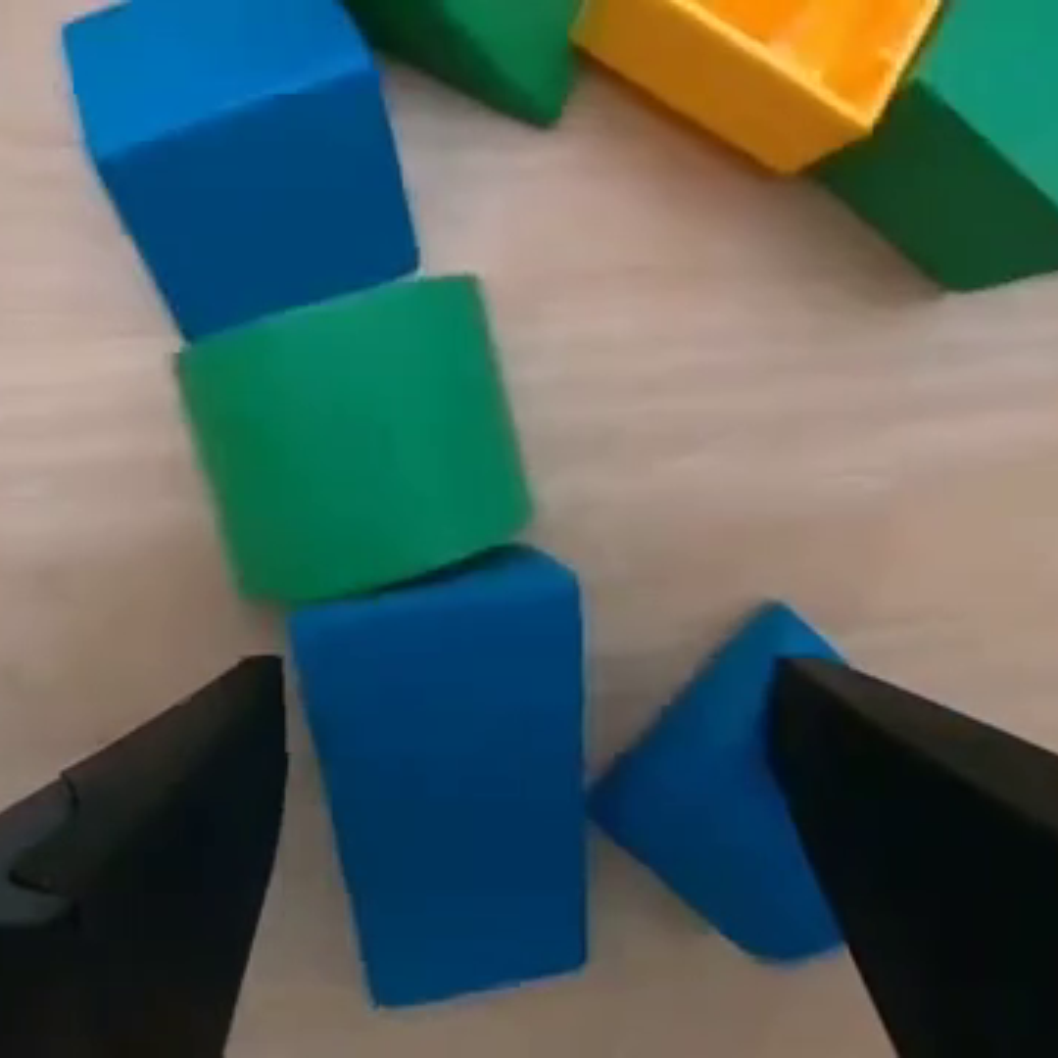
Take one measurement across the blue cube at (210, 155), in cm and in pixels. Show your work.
Actual size ~ 2.9 cm
Endpoints: (106, 187), (384, 102)
Size in the image = sqrt((384 - 106)**2 + (187 - 102)**2) = 291 px
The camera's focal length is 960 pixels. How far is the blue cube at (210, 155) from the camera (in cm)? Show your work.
Distance from the camera = focal length * actual size / size in the image = 960 * 2.9 / 291 = 9.6 cm
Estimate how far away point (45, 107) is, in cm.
11.0
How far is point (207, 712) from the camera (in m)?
0.085
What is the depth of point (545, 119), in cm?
11.3
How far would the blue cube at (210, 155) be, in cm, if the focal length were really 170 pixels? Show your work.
Distance from the camera = focal length * actual size / size in the image = 170 * 2.9 / 291 = 1.7 cm
